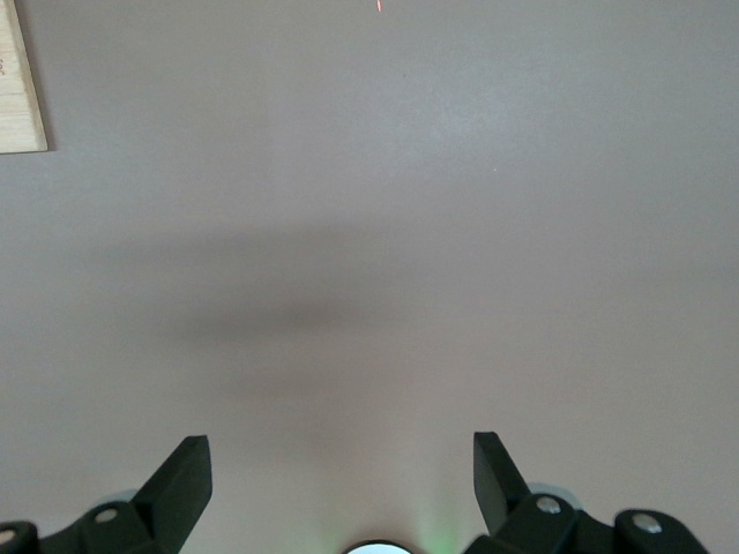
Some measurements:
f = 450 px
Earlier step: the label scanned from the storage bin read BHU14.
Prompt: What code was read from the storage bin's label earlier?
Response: BHU14

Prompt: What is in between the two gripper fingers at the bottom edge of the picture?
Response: A white rounded thing with a dark rim

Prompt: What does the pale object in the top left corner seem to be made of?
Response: Light-coloured wood

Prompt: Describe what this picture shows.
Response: A mostly bare, smooth grey surface is seen from above, with two black gripper fingers at the bottom, a white rounded shape between them, and the corner of a pale wooden piece at the top left.

Prompt: whats closer to the camera point (318, 433) or point (238, 130)
Response: Pretty sure it's point (238, 130).

Prompt: Need depth of point (465, 219) from the camera.
Response: The camera is 22.1 inches from point (465, 219).

